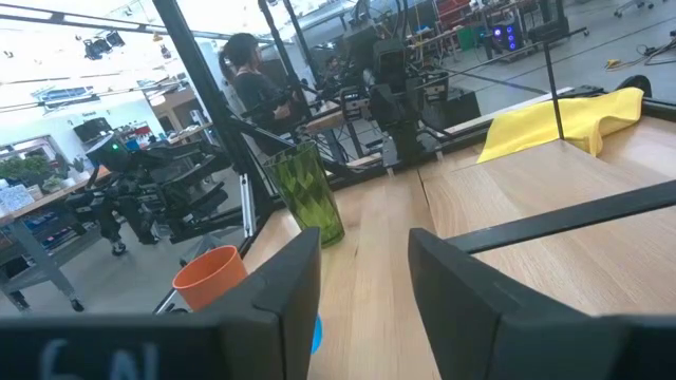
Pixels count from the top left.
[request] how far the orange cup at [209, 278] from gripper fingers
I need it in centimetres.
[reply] 29.9 centimetres.
